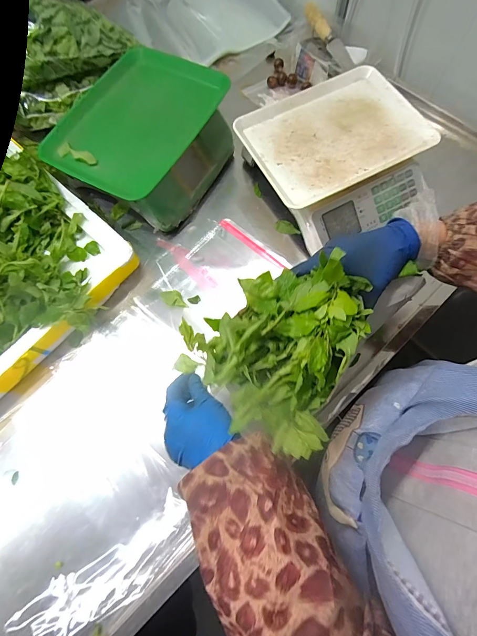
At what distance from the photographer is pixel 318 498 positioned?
36.7 centimetres

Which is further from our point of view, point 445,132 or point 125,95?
point 445,132

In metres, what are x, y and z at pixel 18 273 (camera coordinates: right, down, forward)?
(-0.326, -0.066, 0.457)

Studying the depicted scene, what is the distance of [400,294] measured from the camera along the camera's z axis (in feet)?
1.20

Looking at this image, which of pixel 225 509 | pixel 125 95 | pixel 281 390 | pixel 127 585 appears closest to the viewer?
pixel 225 509

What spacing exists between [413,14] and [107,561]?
38.04 inches

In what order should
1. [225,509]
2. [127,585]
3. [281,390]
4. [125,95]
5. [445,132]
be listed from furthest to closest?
[445,132]
[125,95]
[127,585]
[281,390]
[225,509]

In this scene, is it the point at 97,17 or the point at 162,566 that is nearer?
the point at 162,566

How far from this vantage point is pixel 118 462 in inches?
17.36

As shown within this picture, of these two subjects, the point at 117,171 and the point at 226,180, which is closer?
the point at 117,171

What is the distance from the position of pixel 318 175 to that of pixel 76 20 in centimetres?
51.7

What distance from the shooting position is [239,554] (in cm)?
25.8

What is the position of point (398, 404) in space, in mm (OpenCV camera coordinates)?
(186, 101, 360)

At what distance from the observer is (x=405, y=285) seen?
36.4 cm

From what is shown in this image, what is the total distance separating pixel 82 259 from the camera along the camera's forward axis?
521mm

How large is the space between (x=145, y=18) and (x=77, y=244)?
0.61m

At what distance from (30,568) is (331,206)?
2.189ft

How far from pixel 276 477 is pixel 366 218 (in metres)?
0.43

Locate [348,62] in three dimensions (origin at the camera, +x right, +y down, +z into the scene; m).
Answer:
(0.206, -0.481, 0.581)

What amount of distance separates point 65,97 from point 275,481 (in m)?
0.74

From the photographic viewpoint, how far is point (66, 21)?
1.775 ft

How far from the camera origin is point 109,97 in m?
0.54

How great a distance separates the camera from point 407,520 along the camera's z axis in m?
0.22
